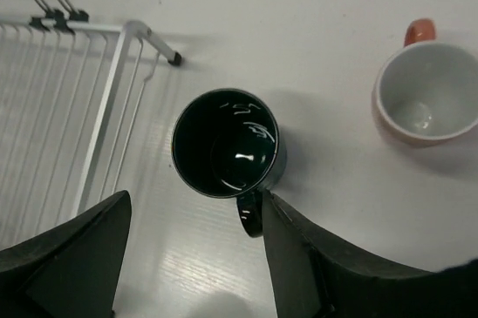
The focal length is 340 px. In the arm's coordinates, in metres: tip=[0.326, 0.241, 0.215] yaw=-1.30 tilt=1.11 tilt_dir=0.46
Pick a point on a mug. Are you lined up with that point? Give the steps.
Mug: at (229, 152)
Spot straight below the gripper: (278, 215)
Error right in the picture ≈ -0.045 m
Error up in the picture ≈ 0.065 m
Picture right, in the arm's axes = (cos(yaw), sin(yaw)) = (cos(-1.30), sin(-1.30)) = (0.267, -0.964)
Picture up, in the arm's axes = (-sin(yaw), cos(yaw)) = (0.964, 0.267)
Move = error right × picture right + error up × picture up = -0.045 × (0.267, -0.964) + 0.065 × (0.964, 0.267) = (0.051, 0.061) m
Goal = tip + move = (0.326, 0.241) + (0.051, 0.061) = (0.377, 0.302) m
Distance to move = √(0.051² + 0.061²) = 0.080 m
Lined up (within 0.02 m)? 0.080 ≥ 0.02, so no
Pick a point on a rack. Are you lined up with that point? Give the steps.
Rack: at (26, 94)
Spot straight below the gripper: (278, 215)
Error right in the picture ≈ -0.329 m
Error up in the picture ≈ 0.166 m
Picture right, in the arm's axes = (cos(yaw), sin(yaw)) = (cos(-1.30), sin(-1.30)) = (0.267, -0.964)
Picture up, in the arm's axes = (-sin(yaw), cos(yaw)) = (0.964, 0.267)
Move = error right × picture right + error up × picture up = -0.329 × (0.267, -0.964) + 0.166 × (0.964, 0.267) = (0.072, 0.361) m
Goal = tip + move = (0.326, 0.241) + (0.072, 0.361) = (0.398, 0.602) m
Distance to move = √(0.072² + 0.361²) = 0.368 m
Lined up (within 0.02 m)? 0.368 ≥ 0.02, so no
